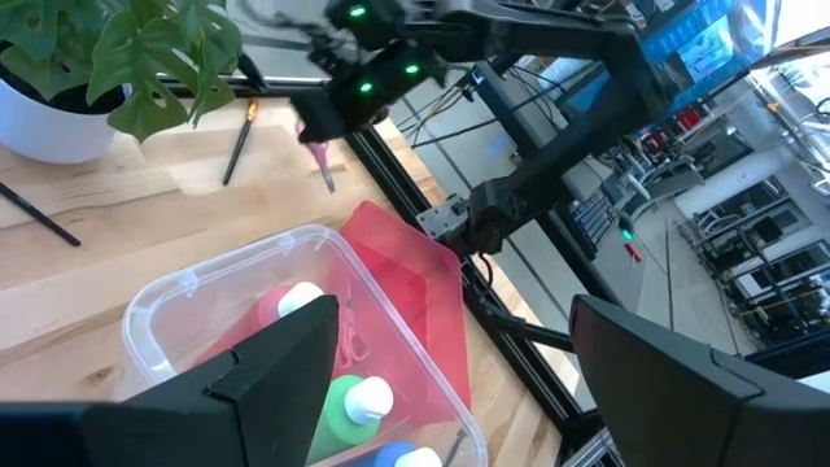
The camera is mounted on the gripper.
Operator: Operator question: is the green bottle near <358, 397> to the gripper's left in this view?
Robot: yes
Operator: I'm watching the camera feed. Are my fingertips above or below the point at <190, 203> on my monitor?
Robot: below
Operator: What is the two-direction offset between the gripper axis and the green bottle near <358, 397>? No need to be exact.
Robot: left 0.05 meters / down 0.14 meters
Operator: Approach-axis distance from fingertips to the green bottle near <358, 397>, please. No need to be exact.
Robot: around 0.13 meters
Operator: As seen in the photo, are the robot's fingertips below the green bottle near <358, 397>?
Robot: no
